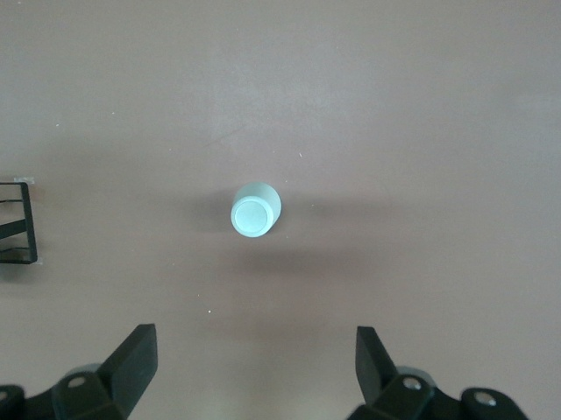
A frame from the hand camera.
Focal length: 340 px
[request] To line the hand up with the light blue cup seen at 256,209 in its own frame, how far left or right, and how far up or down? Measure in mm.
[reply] left: 21 millimetres, then up: 29 millimetres
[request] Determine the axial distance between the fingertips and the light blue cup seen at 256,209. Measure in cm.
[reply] 28.7 centimetres
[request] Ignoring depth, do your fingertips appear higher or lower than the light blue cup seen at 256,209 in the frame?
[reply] lower
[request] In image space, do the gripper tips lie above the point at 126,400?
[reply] yes
